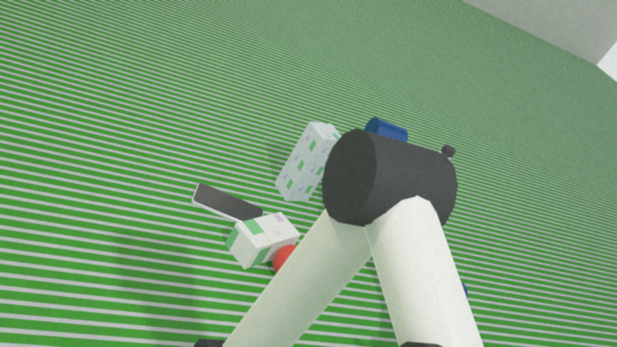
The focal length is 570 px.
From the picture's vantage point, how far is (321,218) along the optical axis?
1.959 ft

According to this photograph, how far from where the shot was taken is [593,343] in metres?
1.537

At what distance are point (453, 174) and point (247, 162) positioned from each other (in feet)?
3.029

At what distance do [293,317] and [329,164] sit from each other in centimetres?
18.9

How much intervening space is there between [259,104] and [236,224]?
658 millimetres

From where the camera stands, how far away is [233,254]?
1142mm

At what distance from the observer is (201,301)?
101.3cm

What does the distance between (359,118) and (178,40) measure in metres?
0.651

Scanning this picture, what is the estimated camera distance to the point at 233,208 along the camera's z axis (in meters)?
1.248

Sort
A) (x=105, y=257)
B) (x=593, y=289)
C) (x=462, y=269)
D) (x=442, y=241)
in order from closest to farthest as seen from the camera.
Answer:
(x=442, y=241)
(x=105, y=257)
(x=462, y=269)
(x=593, y=289)

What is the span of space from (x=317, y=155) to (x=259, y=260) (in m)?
0.297

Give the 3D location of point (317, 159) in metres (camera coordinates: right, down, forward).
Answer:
(0.020, -0.033, 1.322)

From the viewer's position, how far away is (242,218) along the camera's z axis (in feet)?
4.052

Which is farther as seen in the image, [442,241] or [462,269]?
[462,269]

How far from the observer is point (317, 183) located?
4.556 ft

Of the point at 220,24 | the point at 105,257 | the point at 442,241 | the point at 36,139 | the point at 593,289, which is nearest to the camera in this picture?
the point at 442,241

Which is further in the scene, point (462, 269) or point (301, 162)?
point (462, 269)

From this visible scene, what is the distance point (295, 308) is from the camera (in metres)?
0.637

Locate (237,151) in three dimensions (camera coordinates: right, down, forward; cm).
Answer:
(-17.9, -5.5, 144.8)

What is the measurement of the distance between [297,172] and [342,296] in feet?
1.030

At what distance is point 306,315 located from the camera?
644 mm

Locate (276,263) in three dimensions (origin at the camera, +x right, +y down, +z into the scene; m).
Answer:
(-0.064, 0.178, 1.132)

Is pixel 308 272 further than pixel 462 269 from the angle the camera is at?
No
